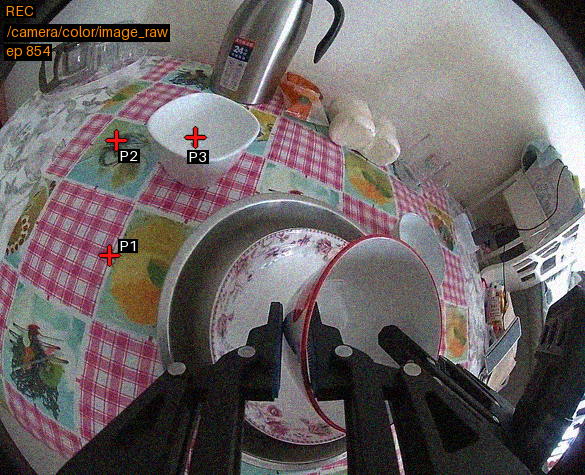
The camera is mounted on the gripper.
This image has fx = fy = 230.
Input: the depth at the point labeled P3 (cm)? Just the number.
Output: 24.5
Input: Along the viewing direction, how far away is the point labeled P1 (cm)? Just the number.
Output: 16.0
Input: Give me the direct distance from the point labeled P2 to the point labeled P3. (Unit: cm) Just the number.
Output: 11.3
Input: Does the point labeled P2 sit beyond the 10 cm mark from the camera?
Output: Yes
